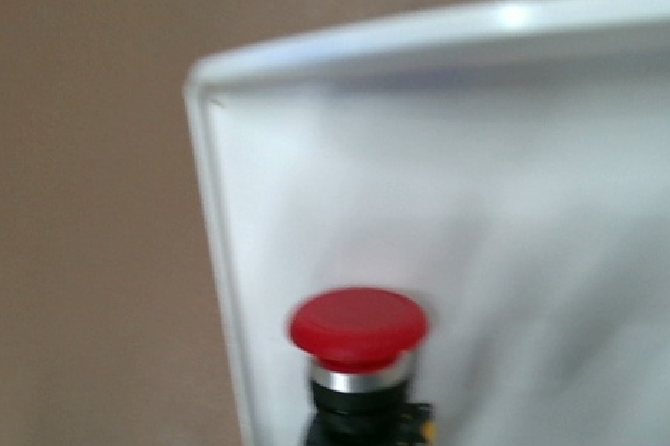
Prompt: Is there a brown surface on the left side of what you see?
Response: Yes, a plain brown surface fills the left side.

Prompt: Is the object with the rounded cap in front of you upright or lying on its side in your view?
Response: Upright in the view

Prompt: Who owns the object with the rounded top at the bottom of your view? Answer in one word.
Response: Unknown

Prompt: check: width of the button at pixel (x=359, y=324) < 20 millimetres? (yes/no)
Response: no

